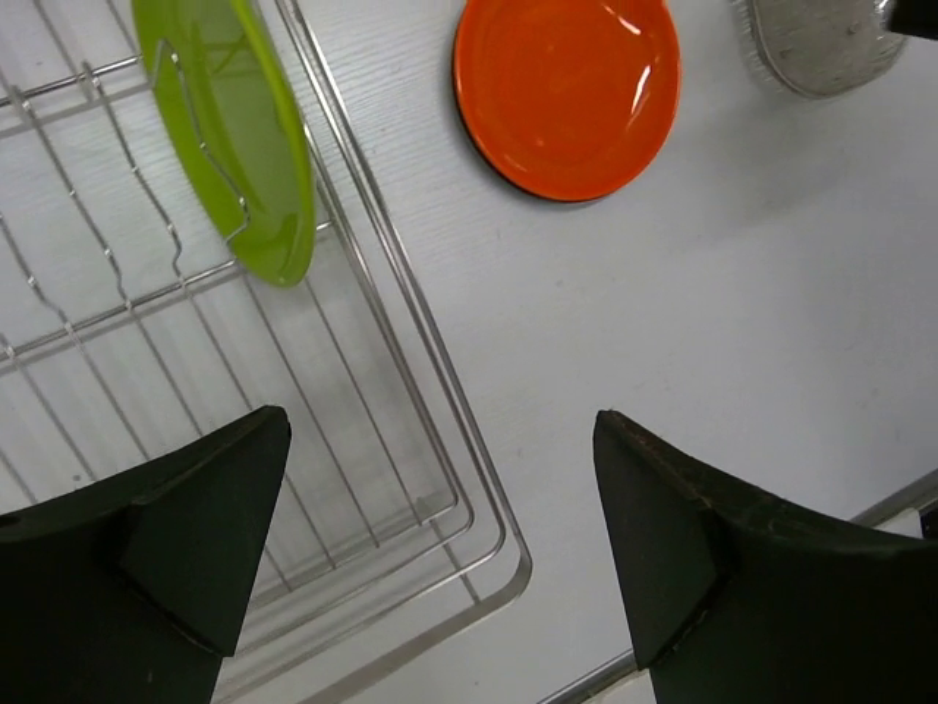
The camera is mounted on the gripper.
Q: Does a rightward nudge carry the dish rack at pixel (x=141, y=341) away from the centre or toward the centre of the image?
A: Toward the centre
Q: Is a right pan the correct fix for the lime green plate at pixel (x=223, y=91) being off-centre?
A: No
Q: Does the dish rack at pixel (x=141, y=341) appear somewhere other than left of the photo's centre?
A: No
